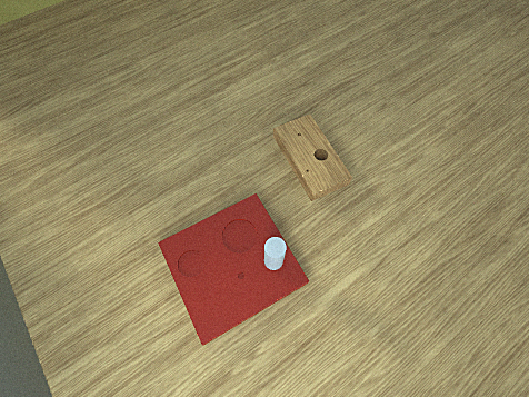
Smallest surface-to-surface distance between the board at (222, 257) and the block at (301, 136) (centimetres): 6.3
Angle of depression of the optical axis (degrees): 66
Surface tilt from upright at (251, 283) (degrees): 90
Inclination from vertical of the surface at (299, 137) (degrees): 89
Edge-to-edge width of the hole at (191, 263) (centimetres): 3.3
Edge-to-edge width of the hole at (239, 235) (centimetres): 4.5
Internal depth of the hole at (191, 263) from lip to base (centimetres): 0.3
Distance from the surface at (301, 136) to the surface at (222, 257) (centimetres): 20.4
